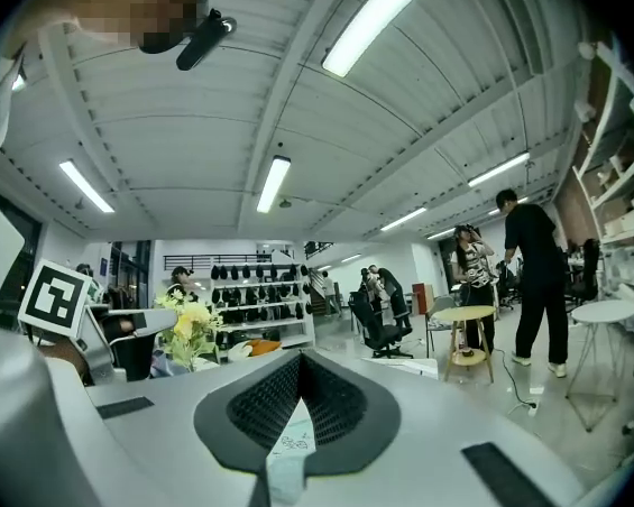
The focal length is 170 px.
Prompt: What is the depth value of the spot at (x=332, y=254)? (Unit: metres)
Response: about 5.30 m

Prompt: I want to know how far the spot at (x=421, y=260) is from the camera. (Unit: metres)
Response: about 4.77 m

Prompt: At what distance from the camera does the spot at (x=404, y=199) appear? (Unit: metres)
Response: about 3.56 m

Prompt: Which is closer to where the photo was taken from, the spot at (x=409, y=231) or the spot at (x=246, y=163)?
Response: the spot at (x=246, y=163)

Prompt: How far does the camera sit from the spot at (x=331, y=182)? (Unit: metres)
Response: about 2.81 m

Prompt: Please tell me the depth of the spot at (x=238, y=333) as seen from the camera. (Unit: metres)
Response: about 2.91 m

